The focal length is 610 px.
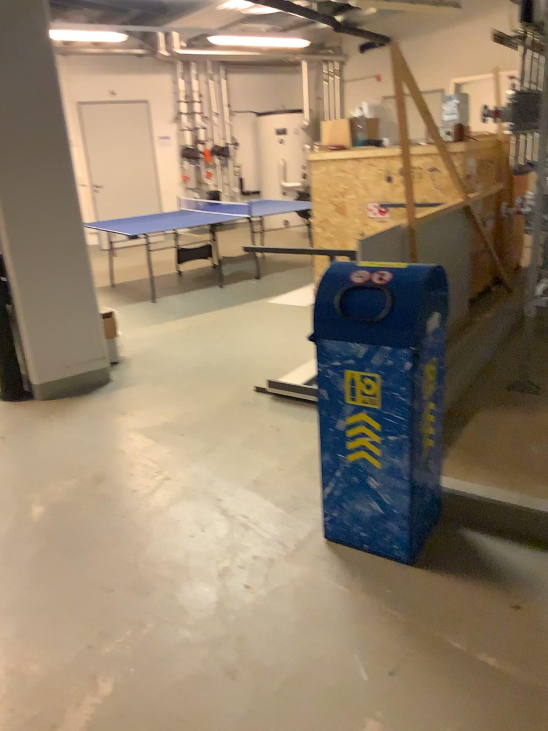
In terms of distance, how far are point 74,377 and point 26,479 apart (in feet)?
3.89

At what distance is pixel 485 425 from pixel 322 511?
132 centimetres

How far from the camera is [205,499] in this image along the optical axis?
109 inches

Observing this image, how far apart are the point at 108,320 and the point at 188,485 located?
182cm

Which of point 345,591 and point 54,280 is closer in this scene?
point 345,591

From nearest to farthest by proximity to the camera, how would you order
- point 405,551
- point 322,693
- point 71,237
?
1. point 322,693
2. point 405,551
3. point 71,237

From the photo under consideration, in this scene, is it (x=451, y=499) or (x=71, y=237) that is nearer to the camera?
(x=451, y=499)

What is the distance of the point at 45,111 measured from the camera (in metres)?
3.58

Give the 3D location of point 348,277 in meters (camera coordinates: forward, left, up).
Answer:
(2.08, -0.26, 0.27)

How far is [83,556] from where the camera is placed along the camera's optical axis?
95.3 inches

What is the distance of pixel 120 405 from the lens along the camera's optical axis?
12.7ft

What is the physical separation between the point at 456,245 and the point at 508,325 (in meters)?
0.79

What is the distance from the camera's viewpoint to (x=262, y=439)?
329cm

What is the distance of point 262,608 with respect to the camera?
2.08 metres

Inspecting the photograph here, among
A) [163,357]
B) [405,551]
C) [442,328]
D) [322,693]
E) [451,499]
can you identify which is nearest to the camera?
[322,693]

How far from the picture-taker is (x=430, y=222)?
4301 mm

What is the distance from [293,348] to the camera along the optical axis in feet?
14.9

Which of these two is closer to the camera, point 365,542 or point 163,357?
point 365,542

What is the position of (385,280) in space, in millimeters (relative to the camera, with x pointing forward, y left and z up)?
(2000, -370, 255)

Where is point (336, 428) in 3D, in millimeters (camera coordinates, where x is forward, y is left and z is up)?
(2219, -234, -258)

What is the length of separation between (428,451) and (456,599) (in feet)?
1.66

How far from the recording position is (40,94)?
3.55 metres

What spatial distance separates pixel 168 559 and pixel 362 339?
45.5 inches
